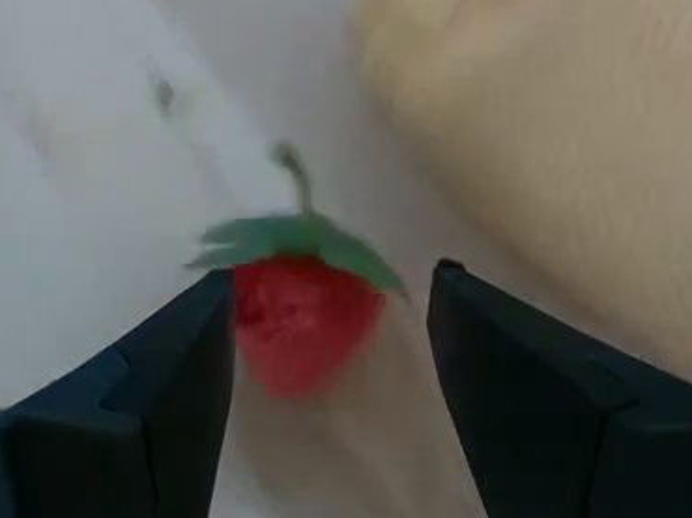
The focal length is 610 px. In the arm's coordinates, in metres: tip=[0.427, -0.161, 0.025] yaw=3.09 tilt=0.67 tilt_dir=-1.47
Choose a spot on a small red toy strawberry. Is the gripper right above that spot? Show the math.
Small red toy strawberry: at (313, 277)
Going straight down, the gripper lands at: (329, 302)
Error right in the image ≈ -0.003 m
Error up in the image ≈ 0.005 m
Image right, in the arm's axes = (cos(yaw), sin(yaw)) = (cos(3.09), sin(3.09)) = (-0.999, 0.052)
Image up, in the arm's axes = (-sin(yaw), cos(yaw)) = (-0.052, -0.999)
Move = error right × image right + error up × image up = -0.003 × (-0.999, 0.052) + 0.005 × (-0.052, -0.999) = (0.003, -0.005) m
New position = tip + move = (0.427, -0.161) + (0.003, -0.005) = (0.430, -0.166) m
Distance to move = √(0.003² + (-0.005)²) = 0.006 m
Lined up (within 0.02 m)? 0.006 < 0.02, so yes
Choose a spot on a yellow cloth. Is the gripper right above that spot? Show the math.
Yellow cloth: at (612, 4)
Going straight down, the gripper lands at: (329, 302)
Error right in the image ≈ 0.057 m
Error up in the image ≈ 0.055 m
Image right, in the arm's axes = (cos(yaw), sin(yaw)) = (cos(3.09), sin(3.09)) = (-0.999, 0.052)
Image up, in the arm's axes = (-sin(yaw), cos(yaw)) = (-0.052, -0.999)
Move = error right × image right + error up × image up = 0.057 × (-0.999, 0.052) + 0.055 × (-0.052, -0.999) = (-0.060, -0.052) m
New position = tip + move = (0.427, -0.161) + (-0.060, -0.052) = (0.367, -0.213) m
Distance to move = √((-0.060)² + (-0.052)²) = 0.079 m
Lined up (within 0.02 m)? 0.079 ≥ 0.02, so no
